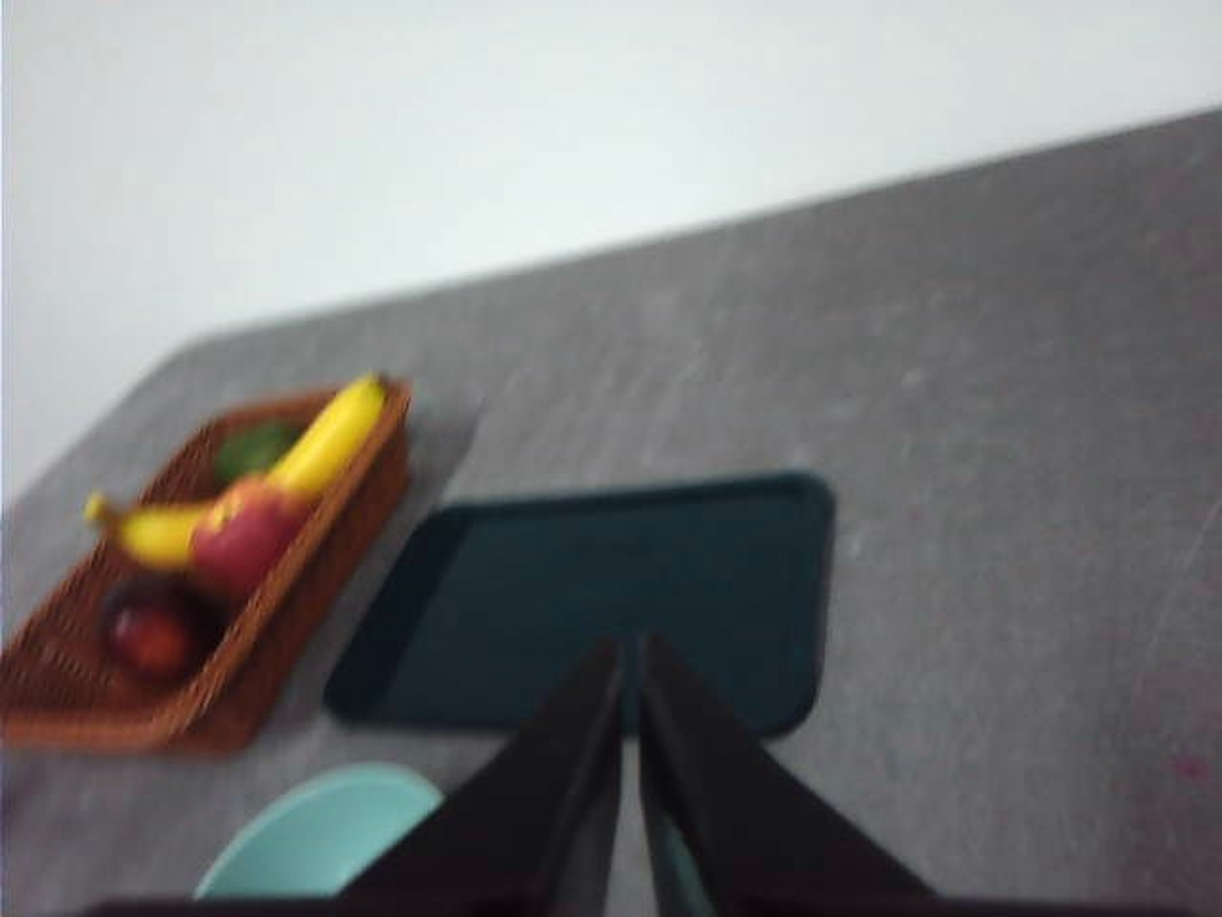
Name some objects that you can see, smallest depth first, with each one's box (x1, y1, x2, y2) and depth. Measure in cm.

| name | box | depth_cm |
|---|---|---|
| mint green bowl | [195, 764, 443, 898] | 35.9 |
| black tray | [327, 474, 832, 734] | 48.6 |
| red apple | [101, 575, 223, 682] | 49.3 |
| red apple | [191, 478, 309, 602] | 50.3 |
| brown basket | [0, 382, 411, 753] | 52.3 |
| yellow banana | [82, 491, 212, 571] | 54.2 |
| yellow banana | [265, 374, 386, 499] | 56.9 |
| green avocado | [214, 420, 302, 485] | 60.8 |

